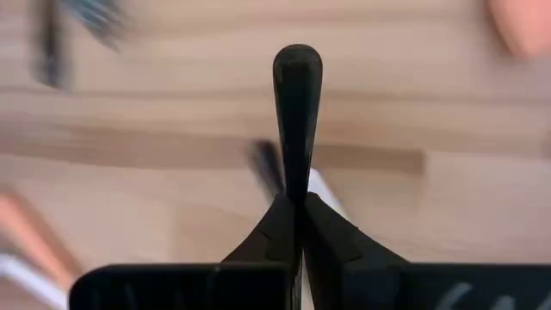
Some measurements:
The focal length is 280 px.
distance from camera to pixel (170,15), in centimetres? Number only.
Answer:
17.7
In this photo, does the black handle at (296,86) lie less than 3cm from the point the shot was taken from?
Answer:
No
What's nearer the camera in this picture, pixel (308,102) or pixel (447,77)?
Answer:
pixel (308,102)
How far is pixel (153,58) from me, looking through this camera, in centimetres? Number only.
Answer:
18.4
